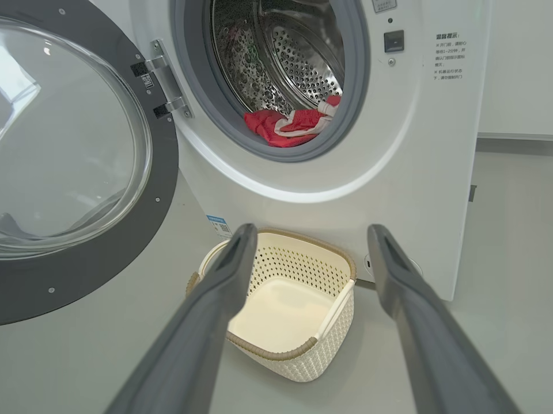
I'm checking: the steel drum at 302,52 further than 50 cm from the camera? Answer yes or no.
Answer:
Yes
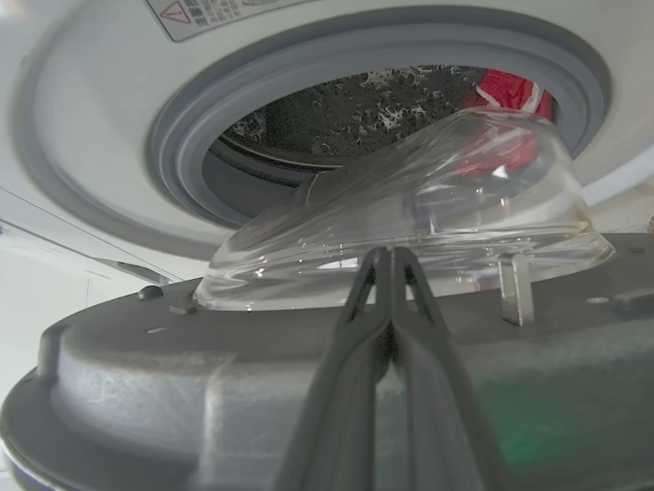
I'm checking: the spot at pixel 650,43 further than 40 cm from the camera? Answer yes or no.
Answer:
No
